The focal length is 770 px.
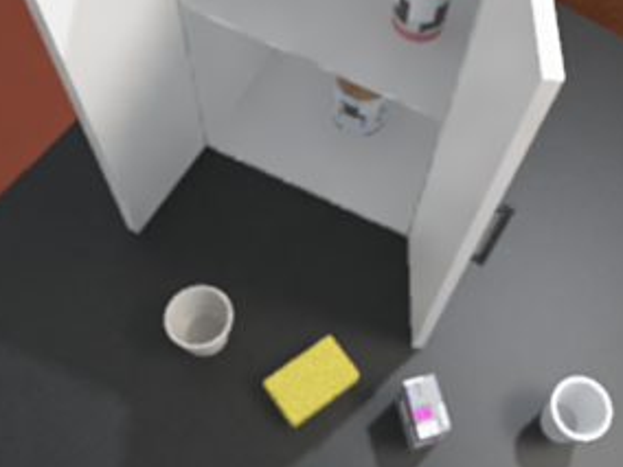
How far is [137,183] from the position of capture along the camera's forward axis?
1.013 m

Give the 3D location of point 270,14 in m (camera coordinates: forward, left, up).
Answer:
(0.866, 0.044, 0.244)

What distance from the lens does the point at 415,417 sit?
90.9cm

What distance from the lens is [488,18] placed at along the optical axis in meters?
0.625

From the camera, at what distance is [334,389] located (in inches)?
38.56

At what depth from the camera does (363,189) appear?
3.688ft

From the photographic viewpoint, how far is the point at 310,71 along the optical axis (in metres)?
1.207

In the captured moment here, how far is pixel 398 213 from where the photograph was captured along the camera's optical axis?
3.640ft

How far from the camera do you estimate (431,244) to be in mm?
899

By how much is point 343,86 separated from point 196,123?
0.206m

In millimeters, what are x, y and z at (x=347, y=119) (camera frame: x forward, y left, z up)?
(1122, -53, 166)

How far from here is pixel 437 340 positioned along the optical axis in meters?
1.041

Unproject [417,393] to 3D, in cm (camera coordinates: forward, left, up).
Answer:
(92.1, -12.7, -19.0)
